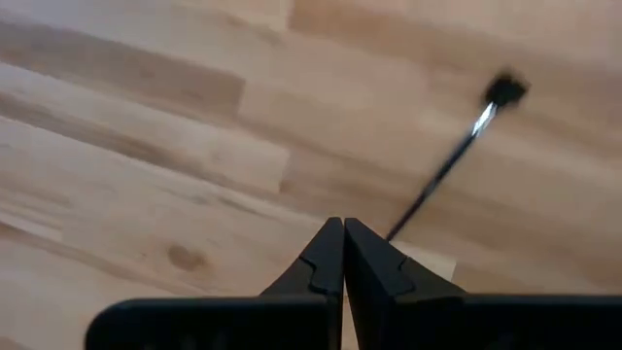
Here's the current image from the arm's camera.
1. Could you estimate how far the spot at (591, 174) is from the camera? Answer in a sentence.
The camera sees the spot at (591, 174) at a depth of 22.7 cm.
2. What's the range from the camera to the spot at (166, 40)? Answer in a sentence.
Looking through the camera, the spot at (166, 40) is about 25.6 cm away.
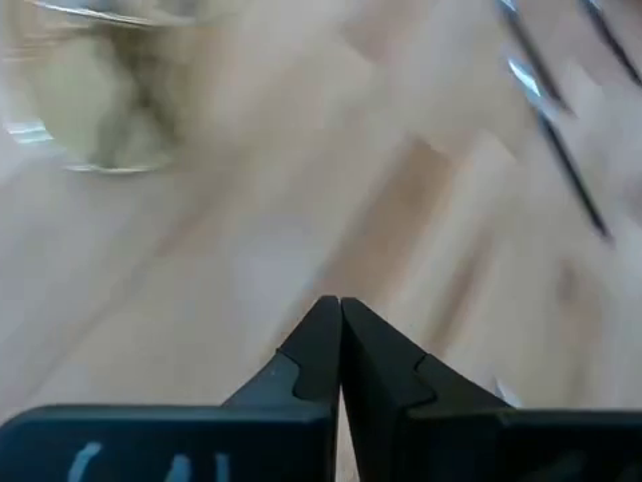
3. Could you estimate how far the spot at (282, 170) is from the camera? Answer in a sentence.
The camera sees the spot at (282, 170) at a depth of 23.4 cm.
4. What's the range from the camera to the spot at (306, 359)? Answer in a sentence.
Looking through the camera, the spot at (306, 359) is about 7.1 cm away.
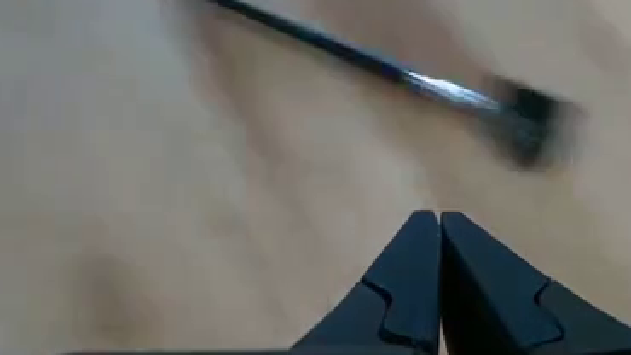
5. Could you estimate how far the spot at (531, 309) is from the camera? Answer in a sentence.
The camera sees the spot at (531, 309) at a depth of 6.6 cm.
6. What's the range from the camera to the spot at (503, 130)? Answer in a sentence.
Looking through the camera, the spot at (503, 130) is about 17.7 cm away.
